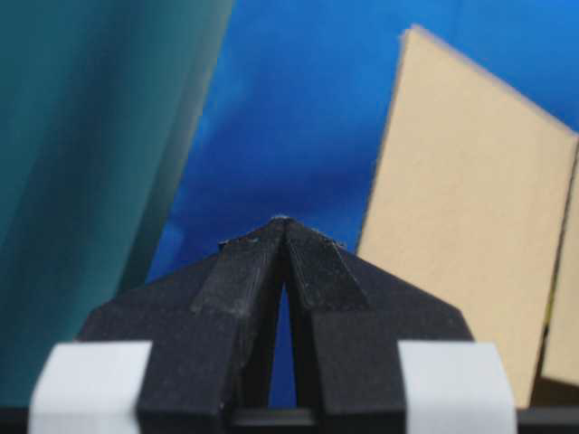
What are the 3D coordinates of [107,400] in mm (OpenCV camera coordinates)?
(-19, 21, 63)

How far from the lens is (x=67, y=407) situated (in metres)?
0.063

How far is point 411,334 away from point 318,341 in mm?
12

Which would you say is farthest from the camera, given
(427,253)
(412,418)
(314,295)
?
(427,253)

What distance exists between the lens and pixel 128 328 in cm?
7.4

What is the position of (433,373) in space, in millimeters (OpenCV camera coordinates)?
(18, 19, 67)

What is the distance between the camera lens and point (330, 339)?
2.89 inches

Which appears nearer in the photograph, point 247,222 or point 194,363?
point 194,363

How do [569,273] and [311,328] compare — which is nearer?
[311,328]

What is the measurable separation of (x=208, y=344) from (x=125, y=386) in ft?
0.037

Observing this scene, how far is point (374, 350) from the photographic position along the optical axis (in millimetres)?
71

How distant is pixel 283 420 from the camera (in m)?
0.071

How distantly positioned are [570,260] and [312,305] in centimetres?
18.3

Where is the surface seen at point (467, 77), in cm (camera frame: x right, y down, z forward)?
(6.7, -4.8, 20.4)

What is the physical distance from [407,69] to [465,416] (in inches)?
5.72

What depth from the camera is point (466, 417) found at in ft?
0.209

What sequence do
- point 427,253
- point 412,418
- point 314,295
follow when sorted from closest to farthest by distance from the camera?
point 412,418 → point 314,295 → point 427,253

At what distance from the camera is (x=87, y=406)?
0.207 feet

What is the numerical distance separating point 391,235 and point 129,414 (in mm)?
130

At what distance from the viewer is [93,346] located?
0.232 ft

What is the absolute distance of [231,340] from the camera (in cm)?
7.2
